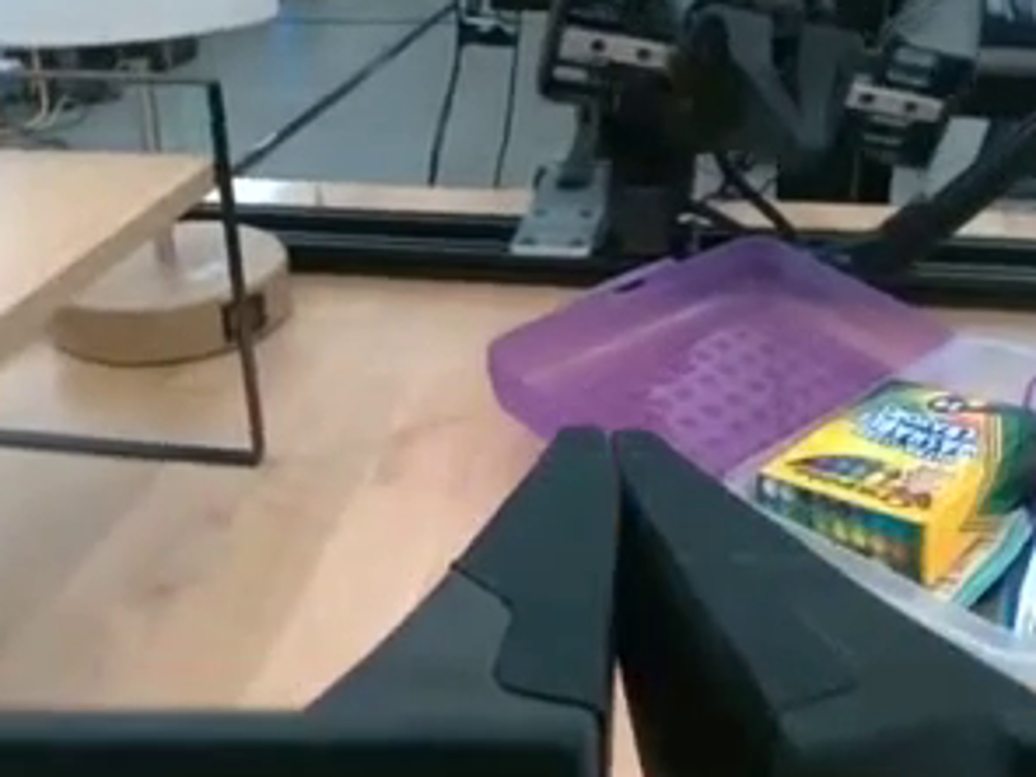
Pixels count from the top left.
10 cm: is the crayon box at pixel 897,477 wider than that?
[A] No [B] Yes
[A]
